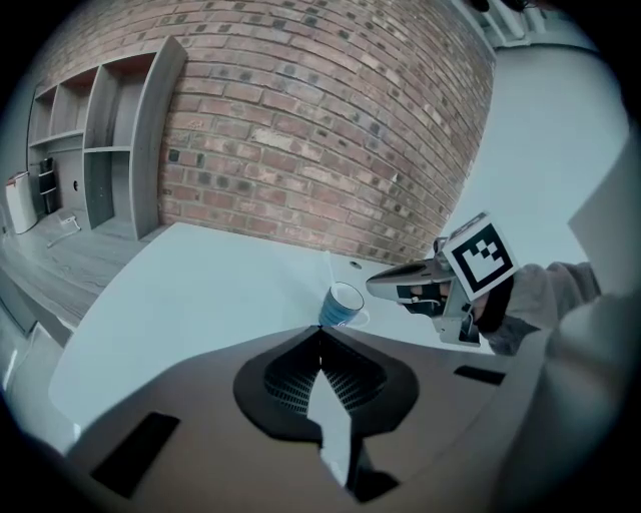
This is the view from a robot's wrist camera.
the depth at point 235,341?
22.2 cm

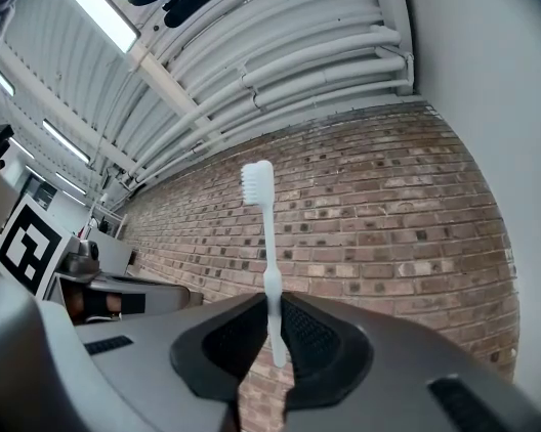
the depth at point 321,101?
86.0 cm

